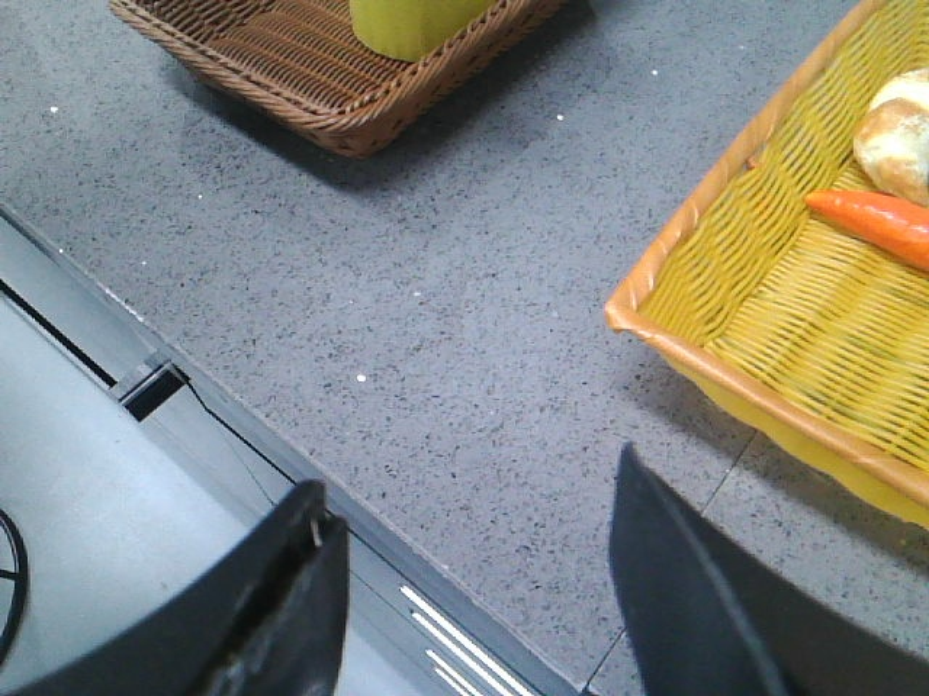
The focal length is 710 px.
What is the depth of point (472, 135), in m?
0.489
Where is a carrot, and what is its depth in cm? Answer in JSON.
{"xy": [886, 221], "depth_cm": 38.7}
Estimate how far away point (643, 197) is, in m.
0.450
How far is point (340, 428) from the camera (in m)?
0.366
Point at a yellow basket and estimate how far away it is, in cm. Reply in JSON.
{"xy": [794, 322], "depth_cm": 37.4}
